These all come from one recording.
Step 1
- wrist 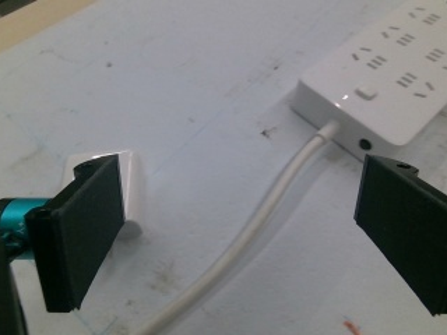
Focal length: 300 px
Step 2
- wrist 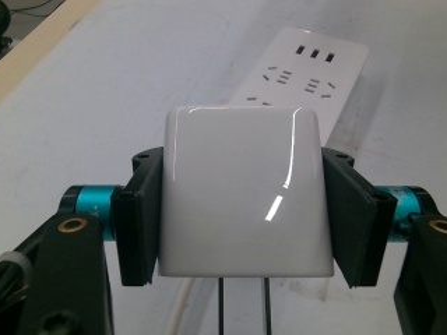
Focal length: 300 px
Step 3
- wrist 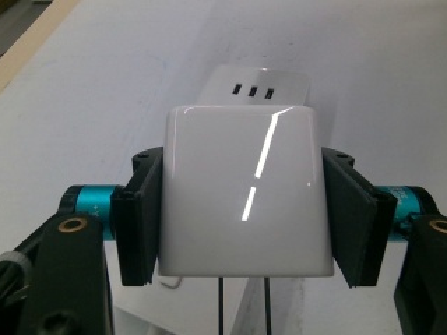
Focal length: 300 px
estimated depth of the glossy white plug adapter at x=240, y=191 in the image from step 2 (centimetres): 9.0
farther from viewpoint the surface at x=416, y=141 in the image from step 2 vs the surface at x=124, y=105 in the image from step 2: surface at x=124, y=105 in the image from step 2
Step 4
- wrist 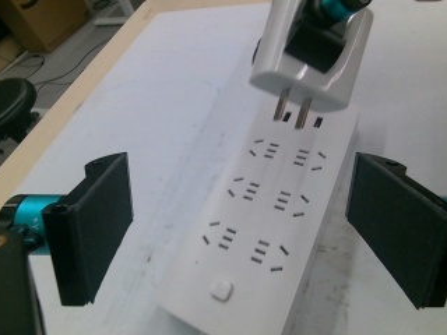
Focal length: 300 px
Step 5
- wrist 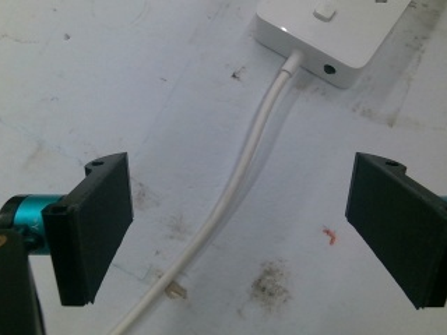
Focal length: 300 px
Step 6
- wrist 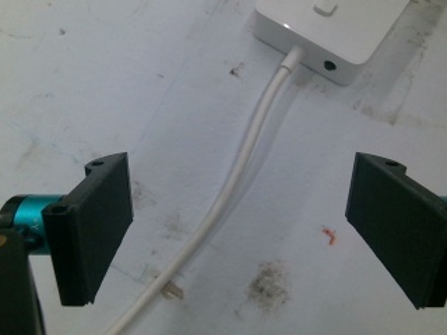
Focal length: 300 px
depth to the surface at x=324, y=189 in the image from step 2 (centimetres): 9.2
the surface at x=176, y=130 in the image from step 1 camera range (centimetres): 23.0
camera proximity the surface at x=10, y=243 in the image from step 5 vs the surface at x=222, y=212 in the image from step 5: surface at x=10, y=243 in the image from step 5
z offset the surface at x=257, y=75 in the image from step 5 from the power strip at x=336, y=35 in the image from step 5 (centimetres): 3.1
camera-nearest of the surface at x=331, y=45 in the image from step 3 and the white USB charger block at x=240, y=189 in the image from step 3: white USB charger block at x=240, y=189 in the image from step 3
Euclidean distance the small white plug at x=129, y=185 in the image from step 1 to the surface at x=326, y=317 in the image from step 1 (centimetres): 13.6
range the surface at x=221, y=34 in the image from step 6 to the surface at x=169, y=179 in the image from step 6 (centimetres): 12.2
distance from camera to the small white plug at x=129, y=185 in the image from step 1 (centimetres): 18.6
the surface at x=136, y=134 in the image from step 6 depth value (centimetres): 23.0
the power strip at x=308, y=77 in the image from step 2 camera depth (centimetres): 26.6
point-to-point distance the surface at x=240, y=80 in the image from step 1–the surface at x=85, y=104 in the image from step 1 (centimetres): 13.1
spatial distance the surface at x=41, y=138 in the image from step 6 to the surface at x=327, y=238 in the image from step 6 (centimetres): 22.9
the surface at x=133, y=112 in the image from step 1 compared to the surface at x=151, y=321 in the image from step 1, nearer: surface at x=151, y=321 in the image from step 1
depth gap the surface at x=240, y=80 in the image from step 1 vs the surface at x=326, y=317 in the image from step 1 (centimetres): 9.6
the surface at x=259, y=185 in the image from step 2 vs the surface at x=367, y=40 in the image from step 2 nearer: surface at x=259, y=185 in the image from step 2
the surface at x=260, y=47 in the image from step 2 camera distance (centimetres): 33.6
